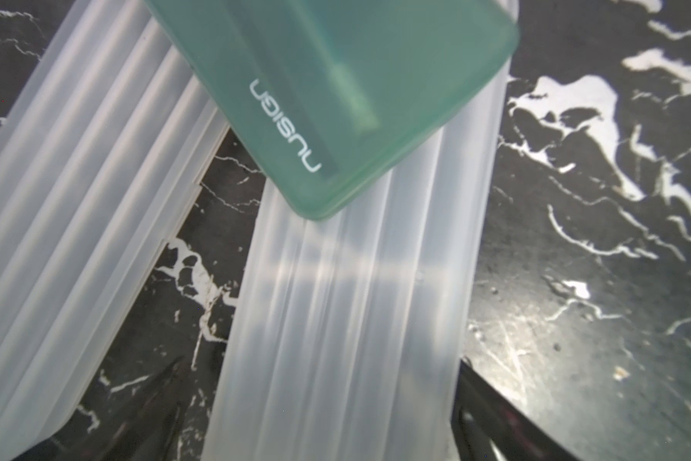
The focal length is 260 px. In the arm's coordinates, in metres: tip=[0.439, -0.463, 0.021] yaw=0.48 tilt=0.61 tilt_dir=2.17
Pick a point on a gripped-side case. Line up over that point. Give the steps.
Gripped-side case: at (349, 318)
Where the gripper would land: (319, 369)
Error right in the picture ≈ 0.011 m
Error up in the picture ≈ 0.017 m
Picture right, in the arm's axes = (cos(yaw), sin(yaw)) = (cos(0.48), sin(0.48)) = (0.887, 0.462)
Picture up, in the arm's axes = (-sin(yaw), cos(yaw)) = (-0.462, 0.887)
Move = error right × picture right + error up × picture up = 0.011 × (0.887, 0.462) + 0.017 × (-0.462, 0.887) = (0.002, 0.020) m
New position = tip + move = (0.439, -0.463) + (0.002, 0.020) = (0.441, -0.443) m
Distance to move = √(0.002² + 0.020²) = 0.02010 m
Lined up to begin with (within 0.02 m)? 0.02010 ≥ 0.02, so no
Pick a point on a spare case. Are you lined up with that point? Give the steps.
Spare case: at (57, 198)
Where the gripper would land: (319, 369)
Error right in the picture ≈ -0.103 m
Error up in the picture ≈ 0.060 m
Picture right, in the arm's axes = (cos(yaw), sin(yaw)) = (cos(0.48), sin(0.48)) = (0.887, 0.462)
Picture up, in the arm's axes = (-sin(yaw), cos(yaw)) = (-0.462, 0.887)
Move = error right × picture right + error up × picture up = -0.103 × (0.887, 0.462) + 0.060 × (-0.462, 0.887) = (-0.119, 0.006) m
New position = tip + move = (0.439, -0.463) + (-0.119, 0.006) = (0.320, -0.457) m
Distance to move = √((-0.119)² + 0.006²) = 0.119 m
Lined up (within 0.02 m)? 0.119 ≥ 0.02, so no
